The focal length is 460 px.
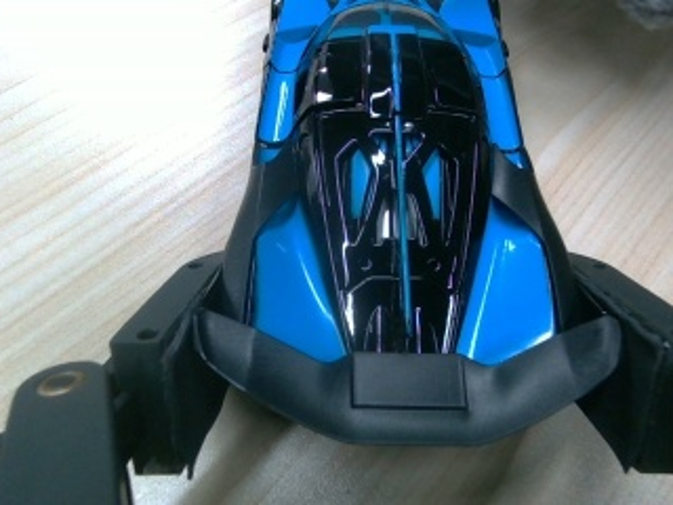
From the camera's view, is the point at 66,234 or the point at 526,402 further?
the point at 66,234

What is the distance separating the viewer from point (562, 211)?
0.123 metres

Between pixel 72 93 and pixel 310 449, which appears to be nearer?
pixel 310 449

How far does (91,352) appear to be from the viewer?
10.5 cm

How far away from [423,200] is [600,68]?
0.120m

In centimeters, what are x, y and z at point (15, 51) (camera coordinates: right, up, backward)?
(-11.2, 7.0, -15.9)

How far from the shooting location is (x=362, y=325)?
7.0 cm

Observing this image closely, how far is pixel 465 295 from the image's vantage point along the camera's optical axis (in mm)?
72

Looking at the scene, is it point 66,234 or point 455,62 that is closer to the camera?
point 455,62

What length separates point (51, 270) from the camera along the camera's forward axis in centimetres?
11.6

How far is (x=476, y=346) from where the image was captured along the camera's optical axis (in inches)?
2.73

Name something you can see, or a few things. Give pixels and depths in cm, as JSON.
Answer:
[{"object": "car", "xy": [396, 211], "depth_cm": 7.6}]

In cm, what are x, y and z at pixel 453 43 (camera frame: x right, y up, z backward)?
(2.5, 4.4, -9.5)

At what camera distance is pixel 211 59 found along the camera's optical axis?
156 millimetres

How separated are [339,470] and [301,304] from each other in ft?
0.136

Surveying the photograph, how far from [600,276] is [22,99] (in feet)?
0.561

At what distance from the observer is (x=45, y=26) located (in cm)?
16.7

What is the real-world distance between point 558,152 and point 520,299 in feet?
0.265
